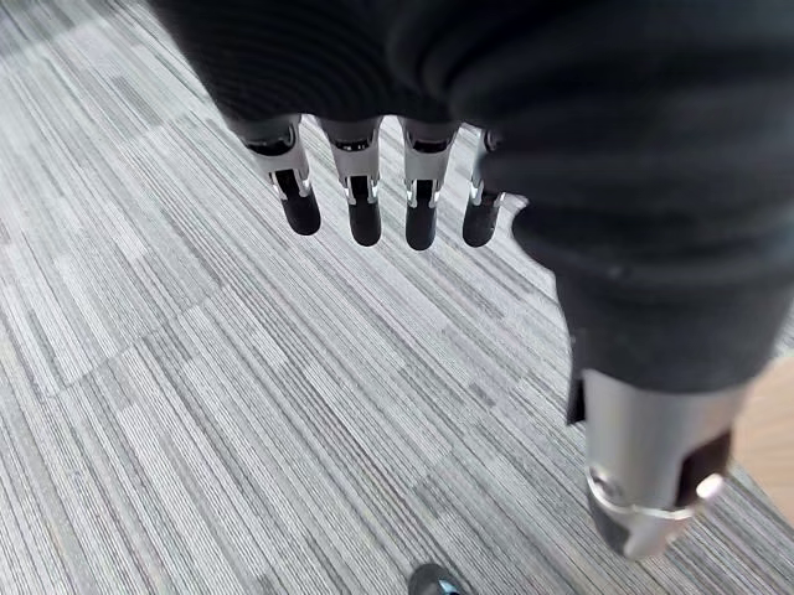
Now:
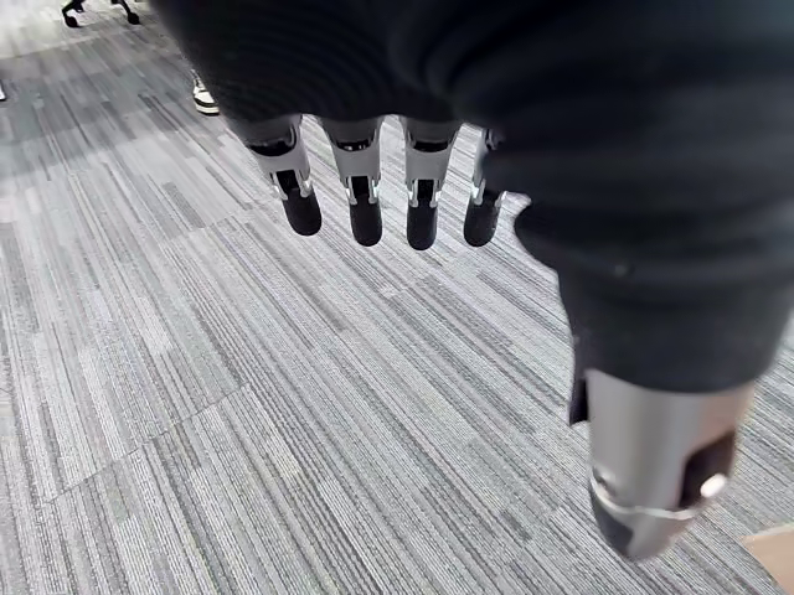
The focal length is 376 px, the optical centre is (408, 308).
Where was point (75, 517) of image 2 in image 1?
[79, 408]
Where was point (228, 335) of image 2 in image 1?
[202, 238]
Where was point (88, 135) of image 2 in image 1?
[22, 27]
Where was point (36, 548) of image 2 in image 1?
[48, 436]
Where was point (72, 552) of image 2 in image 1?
[82, 436]
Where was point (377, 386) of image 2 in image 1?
[355, 281]
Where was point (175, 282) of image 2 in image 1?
[140, 185]
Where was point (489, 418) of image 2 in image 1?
[463, 307]
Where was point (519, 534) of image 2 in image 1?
[486, 403]
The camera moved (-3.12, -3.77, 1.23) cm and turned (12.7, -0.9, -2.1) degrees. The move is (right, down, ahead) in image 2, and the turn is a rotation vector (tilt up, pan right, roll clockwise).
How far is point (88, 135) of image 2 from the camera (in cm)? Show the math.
Match in image 1: (22, 27)
Lens distortion: too large to triangulate
Depth: about 121.3 cm
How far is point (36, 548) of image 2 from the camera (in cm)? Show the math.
Match in image 1: (48, 436)
Lens distortion: too large to triangulate
Depth: about 50.4 cm
